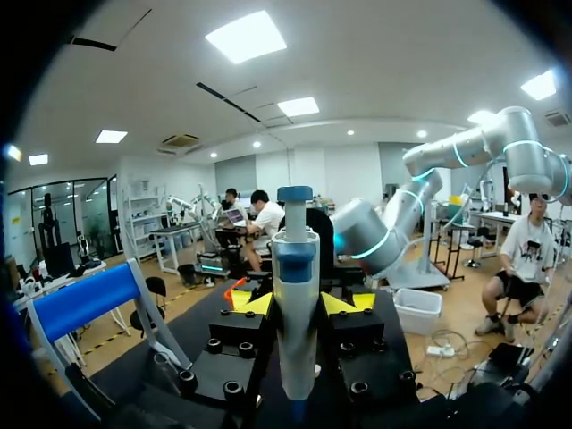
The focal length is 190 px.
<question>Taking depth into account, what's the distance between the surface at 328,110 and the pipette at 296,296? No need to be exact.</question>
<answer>3.6 m.</answer>
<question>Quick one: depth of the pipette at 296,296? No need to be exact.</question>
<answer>0.1 m.</answer>
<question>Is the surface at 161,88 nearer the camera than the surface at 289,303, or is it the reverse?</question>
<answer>The surface at 289,303.</answer>
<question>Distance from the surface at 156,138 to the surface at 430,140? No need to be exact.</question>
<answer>6.7 m.</answer>
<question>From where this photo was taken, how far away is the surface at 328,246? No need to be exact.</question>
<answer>0.2 m.</answer>
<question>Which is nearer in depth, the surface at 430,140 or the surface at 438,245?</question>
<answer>The surface at 438,245.</answer>
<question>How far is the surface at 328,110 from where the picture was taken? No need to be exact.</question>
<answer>3.0 m.</answer>
